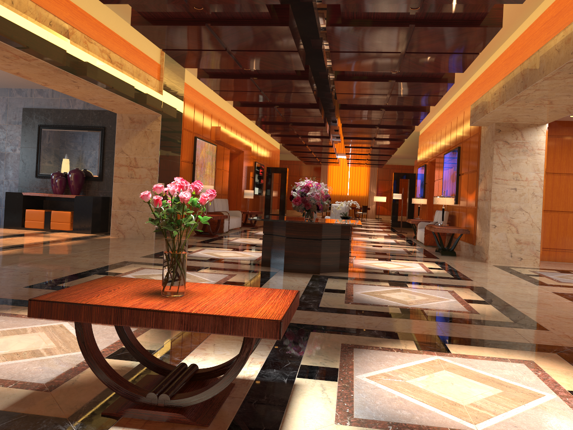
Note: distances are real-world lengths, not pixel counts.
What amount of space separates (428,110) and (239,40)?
6.22m

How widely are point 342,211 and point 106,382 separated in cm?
1280

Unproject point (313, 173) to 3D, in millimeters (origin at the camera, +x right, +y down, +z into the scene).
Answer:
(1863, -1493, 34762)

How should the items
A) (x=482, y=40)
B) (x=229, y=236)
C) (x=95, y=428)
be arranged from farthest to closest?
(x=229, y=236) → (x=482, y=40) → (x=95, y=428)

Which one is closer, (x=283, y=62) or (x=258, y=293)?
(x=258, y=293)

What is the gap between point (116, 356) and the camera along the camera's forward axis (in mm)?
3122

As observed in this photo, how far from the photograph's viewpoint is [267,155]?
80.6 ft

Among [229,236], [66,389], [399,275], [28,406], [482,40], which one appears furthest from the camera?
[229,236]

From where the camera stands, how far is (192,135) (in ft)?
43.2

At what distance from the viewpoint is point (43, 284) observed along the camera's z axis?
531 centimetres

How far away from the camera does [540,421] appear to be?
8.17 feet

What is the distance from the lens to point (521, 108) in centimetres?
820

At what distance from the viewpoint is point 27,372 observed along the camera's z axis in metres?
2.78

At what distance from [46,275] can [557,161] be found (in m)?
9.91

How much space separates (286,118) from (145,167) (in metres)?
4.53

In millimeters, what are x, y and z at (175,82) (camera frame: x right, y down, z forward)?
(-2587, -2634, 11607)

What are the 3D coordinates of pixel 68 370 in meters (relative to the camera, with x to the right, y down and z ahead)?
(-1.25, 1.01, 2.84)

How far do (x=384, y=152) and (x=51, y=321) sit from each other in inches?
750

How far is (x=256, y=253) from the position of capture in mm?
9256

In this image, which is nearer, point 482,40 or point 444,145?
point 482,40

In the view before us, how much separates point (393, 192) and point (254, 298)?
818 inches

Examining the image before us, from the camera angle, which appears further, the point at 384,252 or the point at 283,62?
the point at 384,252

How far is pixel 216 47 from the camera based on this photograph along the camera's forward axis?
751 cm
